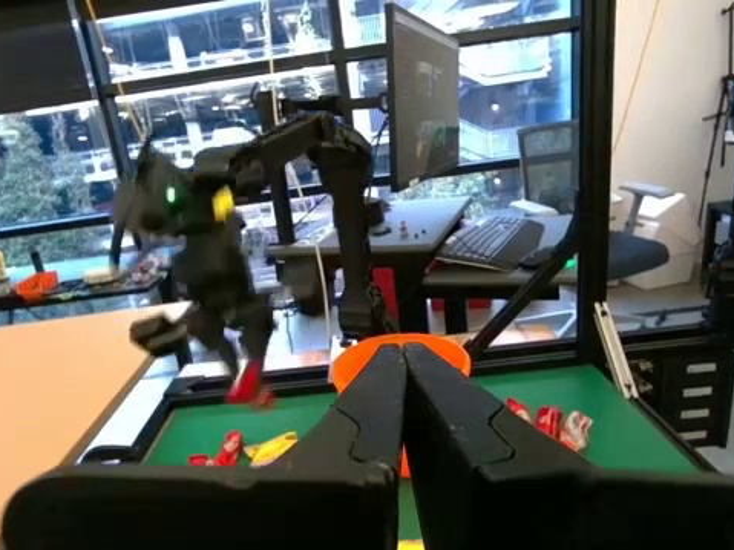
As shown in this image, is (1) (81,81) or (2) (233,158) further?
(1) (81,81)

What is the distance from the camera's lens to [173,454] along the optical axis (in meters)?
0.715

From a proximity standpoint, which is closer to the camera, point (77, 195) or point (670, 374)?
point (670, 374)

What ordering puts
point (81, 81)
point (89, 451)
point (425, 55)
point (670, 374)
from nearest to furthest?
point (89, 451)
point (670, 374)
point (425, 55)
point (81, 81)

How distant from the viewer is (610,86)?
70.3 centimetres

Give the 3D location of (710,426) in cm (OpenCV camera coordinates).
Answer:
(58.3, 25.9, 86.8)

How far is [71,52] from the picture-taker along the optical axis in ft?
9.765

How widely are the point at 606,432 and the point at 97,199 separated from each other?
11.185ft

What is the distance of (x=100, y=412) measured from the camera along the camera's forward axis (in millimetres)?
813

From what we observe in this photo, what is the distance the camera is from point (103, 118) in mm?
3108

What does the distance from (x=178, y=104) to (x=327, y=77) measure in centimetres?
99.0

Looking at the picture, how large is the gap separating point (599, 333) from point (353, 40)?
299.2 cm

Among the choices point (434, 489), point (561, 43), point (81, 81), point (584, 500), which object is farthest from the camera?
point (561, 43)

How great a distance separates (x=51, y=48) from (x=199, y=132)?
101.2 centimetres

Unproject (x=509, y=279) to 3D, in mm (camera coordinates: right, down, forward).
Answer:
(310, 10, 1107)

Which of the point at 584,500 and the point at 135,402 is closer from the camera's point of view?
the point at 584,500

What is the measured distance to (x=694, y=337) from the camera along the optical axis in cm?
85.0

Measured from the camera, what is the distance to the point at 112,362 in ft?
3.290

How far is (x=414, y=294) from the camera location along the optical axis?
48.13 inches

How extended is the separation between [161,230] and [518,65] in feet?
11.174

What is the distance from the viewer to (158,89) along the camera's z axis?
311.6 centimetres

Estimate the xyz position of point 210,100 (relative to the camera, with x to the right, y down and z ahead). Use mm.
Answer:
(-1016, -1132, 3166)

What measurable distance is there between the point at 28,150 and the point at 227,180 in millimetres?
3408
